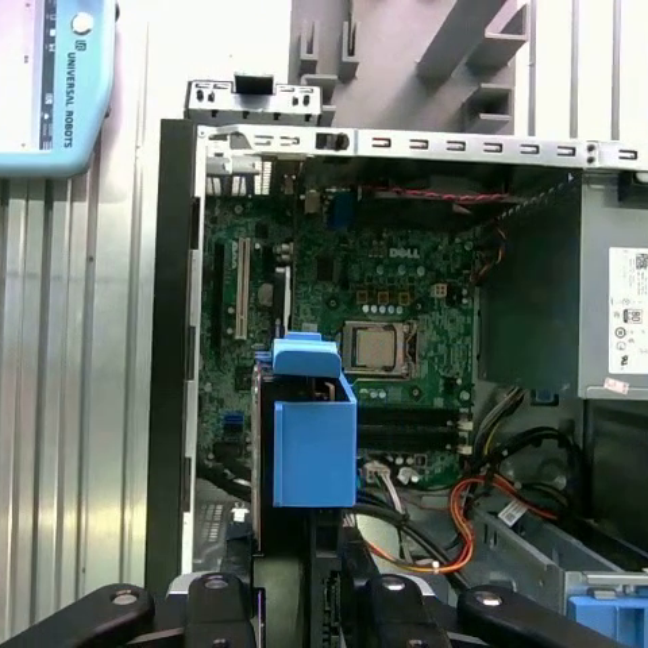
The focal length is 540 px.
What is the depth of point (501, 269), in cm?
43.5
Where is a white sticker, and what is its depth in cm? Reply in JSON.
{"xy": [641, 273], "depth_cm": 32.6}
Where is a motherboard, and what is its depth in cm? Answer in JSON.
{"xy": [351, 276], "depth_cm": 46.3}
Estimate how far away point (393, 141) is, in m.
0.309
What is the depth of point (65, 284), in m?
0.475
